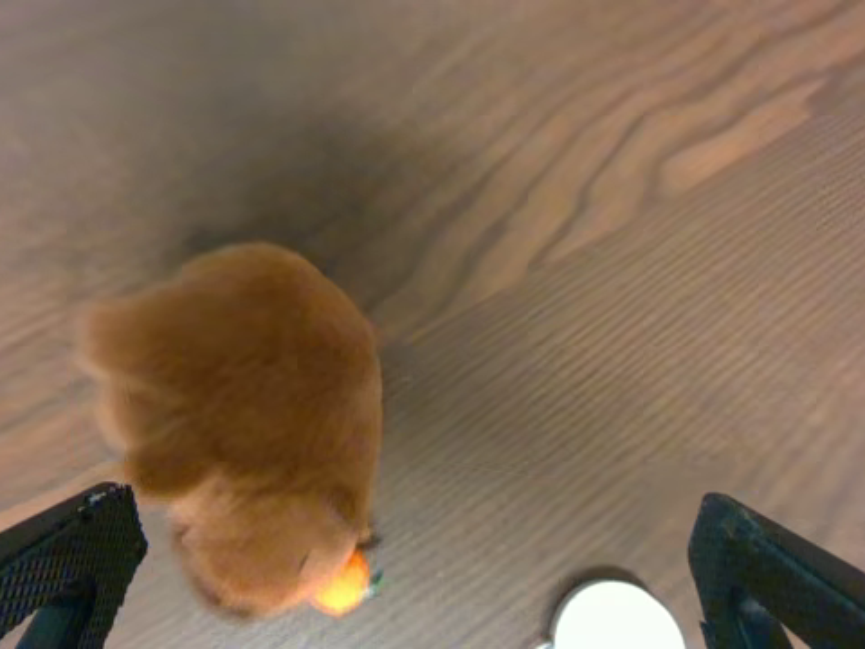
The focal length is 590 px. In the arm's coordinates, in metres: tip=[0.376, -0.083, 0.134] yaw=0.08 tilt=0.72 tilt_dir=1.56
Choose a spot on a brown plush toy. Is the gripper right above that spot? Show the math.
Brown plush toy: pixel (229, 354)
Spot straight below the gripper: (380, 510)
Error right in the image ≈ -0.046 m
Error up in the image ≈ 0.046 m
Image right, in the arm's axes = (cos(yaw), sin(yaw)) = (cos(0.08), sin(0.08)) = (0.997, 0.080)
Image up, in the arm's axes = (-sin(yaw), cos(yaw)) = (-0.080, 0.997)
Move = error right × image right + error up × image up = -0.046 × (0.997, 0.080) + 0.046 × (-0.080, 0.997) = (-0.050, 0.042) m
New position = tip + move = (0.376, -0.083) + (-0.050, 0.042) = (0.326, -0.041) m
Length of the move = √((-0.050)² + 0.042²) = 0.065 m
Lined up (within 0.02 m)? 0.065 ≥ 0.02, so no
